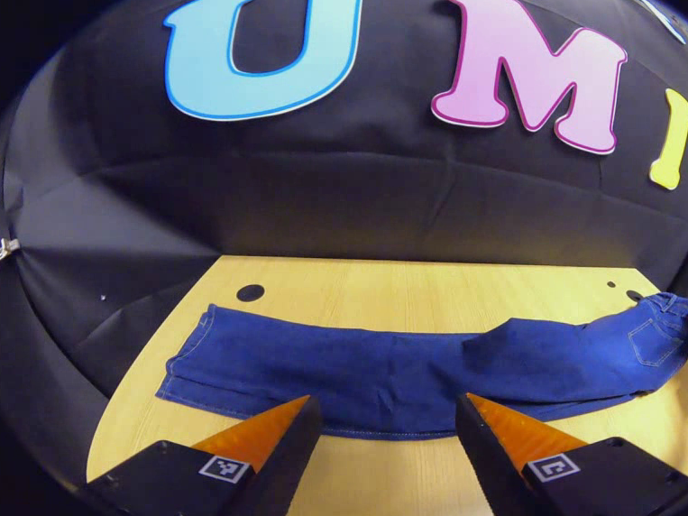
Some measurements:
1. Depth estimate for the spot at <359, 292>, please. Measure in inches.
20.2 inches
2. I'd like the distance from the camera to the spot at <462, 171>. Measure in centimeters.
41.1 centimeters
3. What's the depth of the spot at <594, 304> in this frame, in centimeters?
43.2 centimeters
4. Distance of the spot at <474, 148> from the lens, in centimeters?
37.6 centimeters
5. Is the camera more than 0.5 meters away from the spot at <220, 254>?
Yes
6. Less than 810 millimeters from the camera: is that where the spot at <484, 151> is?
Yes
